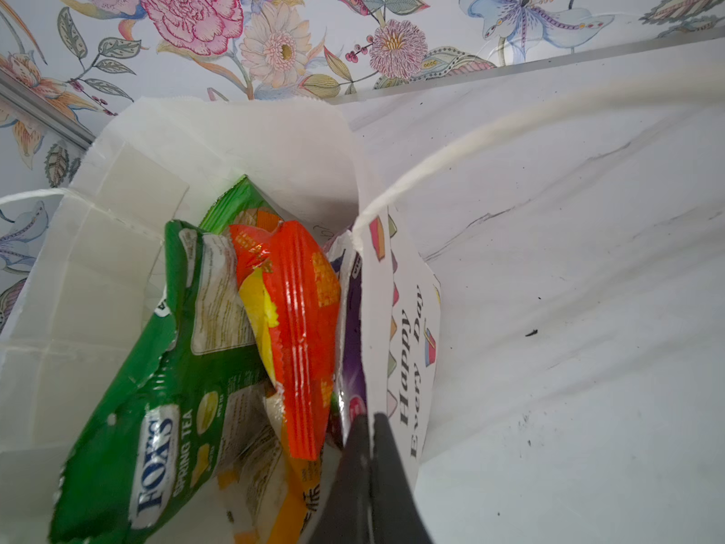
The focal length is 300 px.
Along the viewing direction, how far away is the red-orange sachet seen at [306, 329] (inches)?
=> From the lens, the red-orange sachet seen at [306, 329] is about 4.8 in away.
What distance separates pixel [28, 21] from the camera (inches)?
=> Relative to the camera, pixel [28, 21] sits at a depth of 18.7 in.
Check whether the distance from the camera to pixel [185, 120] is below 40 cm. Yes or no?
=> yes
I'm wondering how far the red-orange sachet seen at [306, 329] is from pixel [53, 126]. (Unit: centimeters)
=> Between pixel [53, 126] and the red-orange sachet seen at [306, 329], the distance is 86.3 cm.
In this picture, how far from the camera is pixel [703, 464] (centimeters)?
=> Seen from the camera, pixel [703, 464] lies at a depth of 25.1 cm.
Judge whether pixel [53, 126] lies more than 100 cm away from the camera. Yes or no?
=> no
